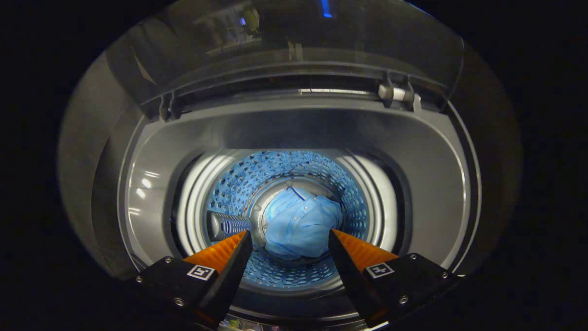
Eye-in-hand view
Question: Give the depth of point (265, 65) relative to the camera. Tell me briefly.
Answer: Around 10.3 centimeters.

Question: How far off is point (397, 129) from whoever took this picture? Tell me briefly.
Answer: The depth is 11.4 centimeters.

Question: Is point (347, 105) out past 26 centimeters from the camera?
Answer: No

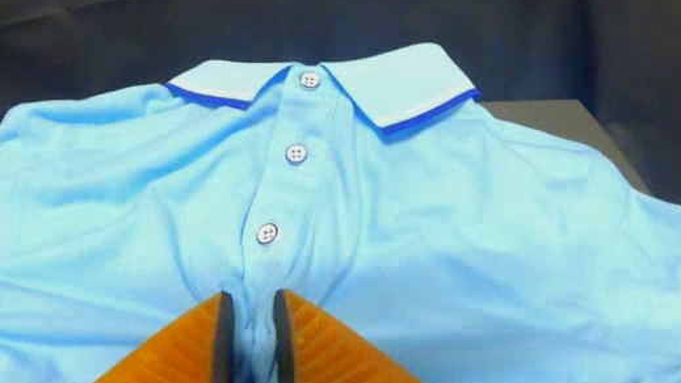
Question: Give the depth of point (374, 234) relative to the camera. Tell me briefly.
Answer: Around 17.8 centimeters.

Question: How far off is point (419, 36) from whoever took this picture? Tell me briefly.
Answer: The depth is 76.9 centimeters.

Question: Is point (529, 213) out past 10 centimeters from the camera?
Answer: Yes

